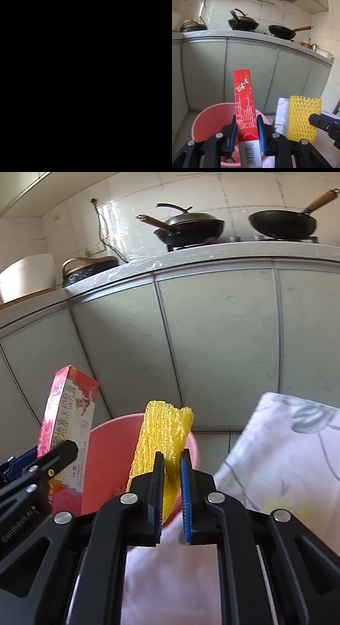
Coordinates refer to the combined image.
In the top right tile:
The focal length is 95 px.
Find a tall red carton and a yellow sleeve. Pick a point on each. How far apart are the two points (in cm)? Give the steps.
Tall red carton: pixel (245, 100), depth ≈ 11.6 cm
Yellow sleeve: pixel (303, 117), depth ≈ 13.0 cm
Gap across the image ≈ 9.8 cm
Depth gap = 13.0 - 11.6 = 1.4 cm
Total distance = √(gap across the image² + depth gap²) = √(9.8² + 1.4²) = 9.9 cm
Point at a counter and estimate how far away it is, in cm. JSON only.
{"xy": [217, 33], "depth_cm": 54.3}
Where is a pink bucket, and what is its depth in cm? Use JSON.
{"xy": [207, 123], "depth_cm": 28.6}
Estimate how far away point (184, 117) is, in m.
0.732
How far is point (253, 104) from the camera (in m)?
0.113
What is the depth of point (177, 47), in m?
0.496
